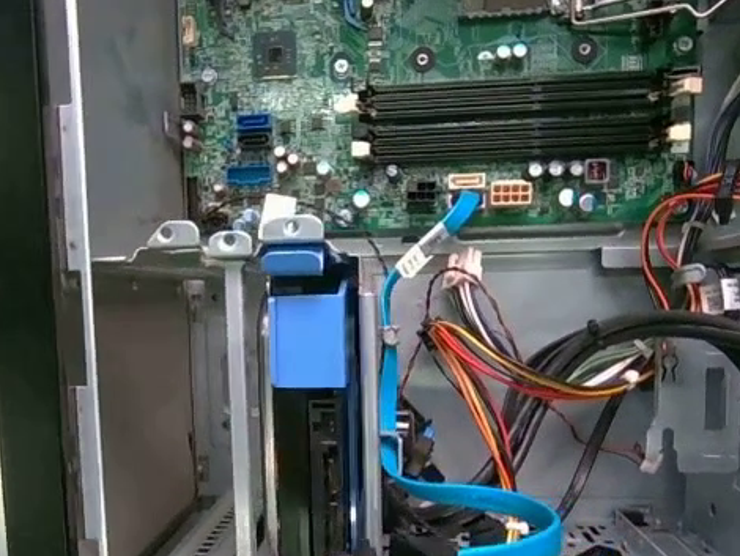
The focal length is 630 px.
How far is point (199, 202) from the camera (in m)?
0.316
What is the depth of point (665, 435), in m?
0.266
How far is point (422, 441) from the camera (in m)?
0.312
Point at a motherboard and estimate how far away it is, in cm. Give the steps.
Location: (369, 96)
Endpoints: (181, 102), (691, 102)
Size in pixels = 691 − 181 = 510 px
Real size ≈ 23.7 cm
Depth = focal length × real size ÷ size in pixels = 630 × 23.7 ÷ 510 = 29.3 cm
